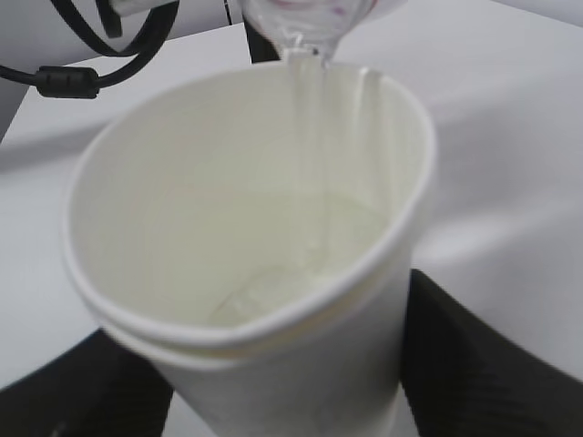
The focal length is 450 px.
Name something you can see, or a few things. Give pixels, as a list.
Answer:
- cup (256, 237)

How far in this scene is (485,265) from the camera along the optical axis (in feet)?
0.781

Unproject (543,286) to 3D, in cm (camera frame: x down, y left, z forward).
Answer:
(4.1, -12.3, 22.1)

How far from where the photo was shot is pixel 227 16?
748 mm

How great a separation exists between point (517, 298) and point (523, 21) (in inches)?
17.11

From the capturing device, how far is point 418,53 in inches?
19.76

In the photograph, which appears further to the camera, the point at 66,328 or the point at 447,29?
the point at 447,29

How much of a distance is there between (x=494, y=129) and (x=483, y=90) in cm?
7.2

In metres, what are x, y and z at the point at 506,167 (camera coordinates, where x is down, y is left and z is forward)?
(-0.024, -0.144, 0.305)

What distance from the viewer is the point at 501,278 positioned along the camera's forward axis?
0.754 ft

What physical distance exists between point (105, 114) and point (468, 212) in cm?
40.9

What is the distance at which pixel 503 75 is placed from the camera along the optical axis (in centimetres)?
42.1

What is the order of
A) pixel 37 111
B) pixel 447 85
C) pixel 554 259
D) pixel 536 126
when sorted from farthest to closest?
pixel 37 111, pixel 447 85, pixel 536 126, pixel 554 259

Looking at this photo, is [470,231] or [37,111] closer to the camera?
[470,231]

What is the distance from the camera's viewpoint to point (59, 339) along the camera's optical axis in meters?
0.247

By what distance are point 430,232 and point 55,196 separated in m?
0.300

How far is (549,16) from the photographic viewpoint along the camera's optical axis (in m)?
0.526

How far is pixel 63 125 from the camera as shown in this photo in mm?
499
